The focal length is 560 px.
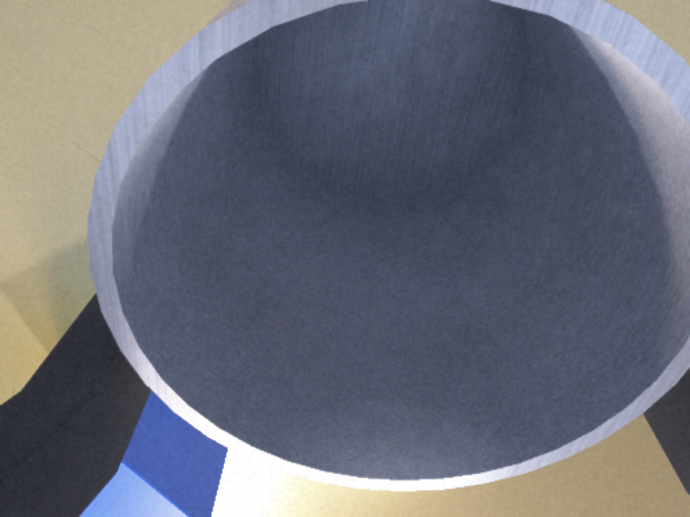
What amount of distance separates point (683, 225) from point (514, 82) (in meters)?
0.094

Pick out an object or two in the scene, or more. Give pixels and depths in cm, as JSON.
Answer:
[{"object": "mug", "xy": [403, 234], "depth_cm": 16.2}]

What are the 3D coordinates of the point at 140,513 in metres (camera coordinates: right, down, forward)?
(-0.075, 0.094, 0.205)

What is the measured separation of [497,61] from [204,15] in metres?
0.083

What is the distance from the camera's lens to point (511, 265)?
0.129 metres

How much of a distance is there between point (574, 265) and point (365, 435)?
0.172 ft

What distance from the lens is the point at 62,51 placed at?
0.533 feet

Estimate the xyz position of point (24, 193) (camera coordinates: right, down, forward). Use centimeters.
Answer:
(-11.0, -2.2, 19.0)

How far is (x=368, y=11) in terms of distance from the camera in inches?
5.85

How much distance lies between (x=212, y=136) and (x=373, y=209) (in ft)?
0.223

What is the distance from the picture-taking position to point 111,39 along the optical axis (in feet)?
0.524

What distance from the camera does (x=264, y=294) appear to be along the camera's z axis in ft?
0.401

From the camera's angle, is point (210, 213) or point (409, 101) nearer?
point (210, 213)

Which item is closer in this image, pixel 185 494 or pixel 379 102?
pixel 379 102

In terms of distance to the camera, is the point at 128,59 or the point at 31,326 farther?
the point at 31,326

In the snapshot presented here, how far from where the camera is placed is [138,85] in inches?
6.58

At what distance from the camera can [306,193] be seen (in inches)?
6.60

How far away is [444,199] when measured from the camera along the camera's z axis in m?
0.171
